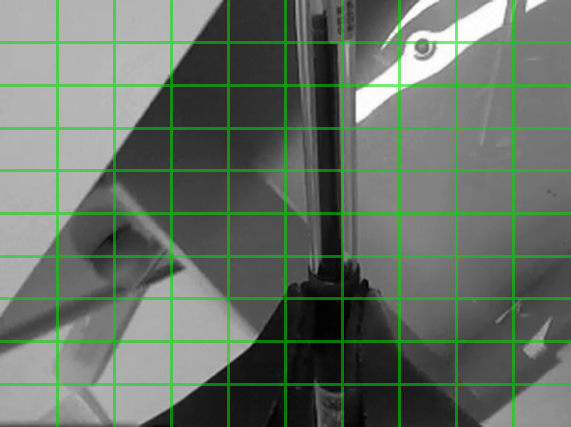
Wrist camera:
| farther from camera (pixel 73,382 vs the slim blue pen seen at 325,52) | pixel 73,382 |
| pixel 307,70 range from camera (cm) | 11.7 |
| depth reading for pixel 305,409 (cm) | 11.5 |
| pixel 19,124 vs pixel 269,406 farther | pixel 19,124 |
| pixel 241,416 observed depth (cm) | 8.3 |
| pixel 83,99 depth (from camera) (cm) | 18.8 |
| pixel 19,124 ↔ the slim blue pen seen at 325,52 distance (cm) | 11.4 |
